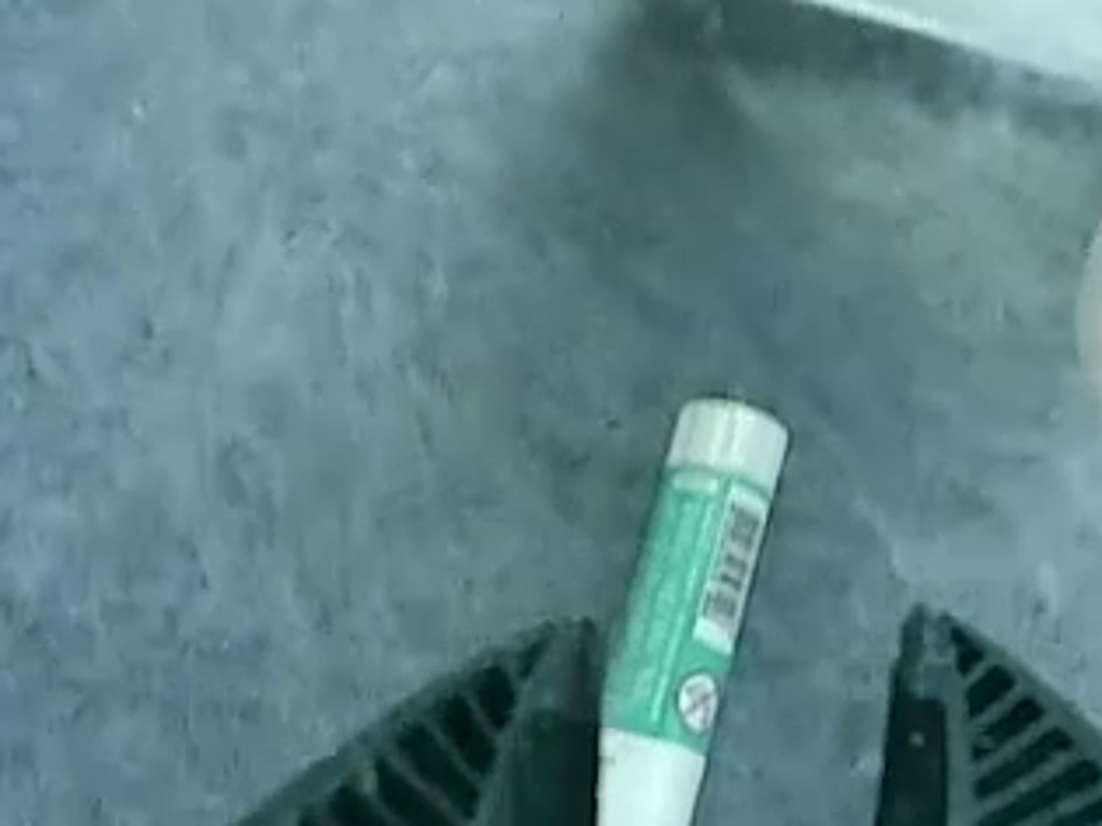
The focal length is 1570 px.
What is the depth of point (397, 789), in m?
0.106
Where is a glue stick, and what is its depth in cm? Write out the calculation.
Position in the image: (690, 638)
Edge pixels: (618, 629), (733, 658)
Size in the image = √((733 - 618)² + (658 - 629)²) = 119 px
Real size ≈ 1.9 cm
Distance from the camera = focal length · real size / size in the image = 1570 · 1.9 / 119 = 25.1 cm
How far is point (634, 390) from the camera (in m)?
0.297
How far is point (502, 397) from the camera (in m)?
0.300
